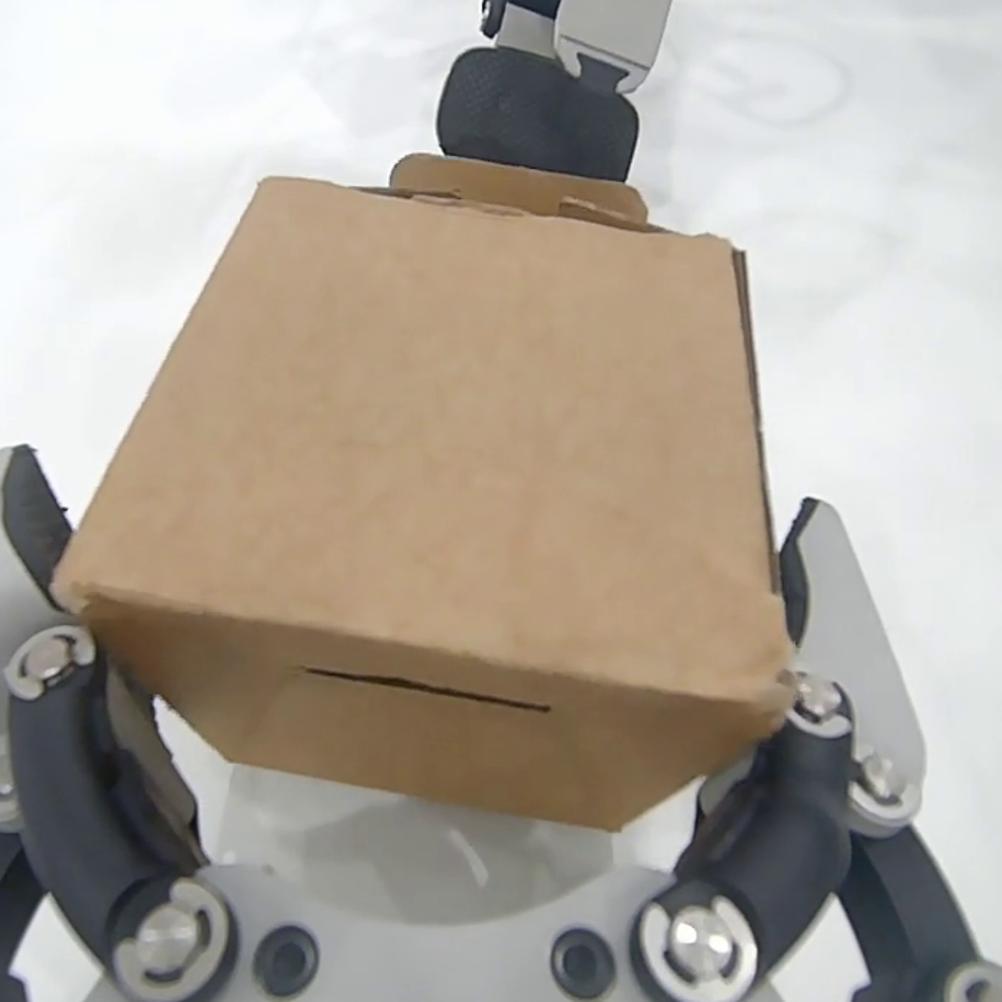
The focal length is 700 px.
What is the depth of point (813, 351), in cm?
20.6
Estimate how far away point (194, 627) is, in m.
0.081
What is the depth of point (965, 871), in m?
0.136
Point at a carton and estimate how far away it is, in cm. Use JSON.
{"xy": [429, 513], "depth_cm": 8.4}
